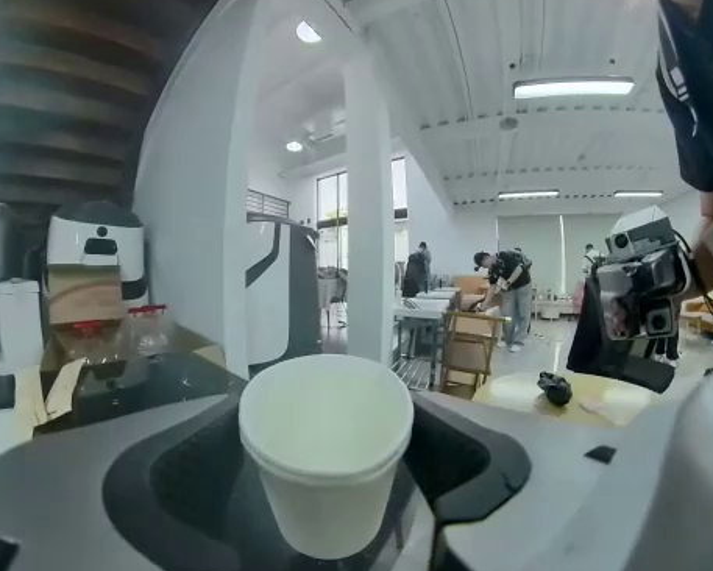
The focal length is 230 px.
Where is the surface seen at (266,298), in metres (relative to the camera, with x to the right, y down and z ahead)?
(-0.465, 0.071, 1.162)

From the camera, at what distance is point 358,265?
4.678 feet

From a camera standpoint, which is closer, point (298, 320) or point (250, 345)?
point (250, 345)

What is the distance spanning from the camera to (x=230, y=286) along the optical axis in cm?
73.3

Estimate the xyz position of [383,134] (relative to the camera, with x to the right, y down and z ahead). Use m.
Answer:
(0.190, -0.970, 1.382)

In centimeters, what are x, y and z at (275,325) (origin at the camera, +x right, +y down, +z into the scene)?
(-42.9, 21.5, 120.3)

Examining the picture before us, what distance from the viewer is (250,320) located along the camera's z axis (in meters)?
1.08

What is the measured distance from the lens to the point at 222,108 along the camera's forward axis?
0.72 m

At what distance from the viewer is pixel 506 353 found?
113.33 inches

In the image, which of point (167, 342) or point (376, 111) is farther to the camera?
point (376, 111)

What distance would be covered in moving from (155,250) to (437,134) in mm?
3235

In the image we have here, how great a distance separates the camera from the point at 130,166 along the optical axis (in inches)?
50.89

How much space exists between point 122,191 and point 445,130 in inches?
138.54

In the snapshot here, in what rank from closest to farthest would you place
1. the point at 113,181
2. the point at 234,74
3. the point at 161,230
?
the point at 234,74, the point at 161,230, the point at 113,181

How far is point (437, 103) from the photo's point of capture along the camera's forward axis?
220.1 centimetres

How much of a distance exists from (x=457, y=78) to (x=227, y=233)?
2.56 meters

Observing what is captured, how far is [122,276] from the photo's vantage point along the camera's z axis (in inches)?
32.71

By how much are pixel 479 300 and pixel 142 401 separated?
437.3cm

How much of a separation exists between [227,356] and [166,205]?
93.1cm

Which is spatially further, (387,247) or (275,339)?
(387,247)

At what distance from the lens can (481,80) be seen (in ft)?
5.77

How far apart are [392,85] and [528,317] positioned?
3.19 meters

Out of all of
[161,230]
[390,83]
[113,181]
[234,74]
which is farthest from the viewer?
[390,83]
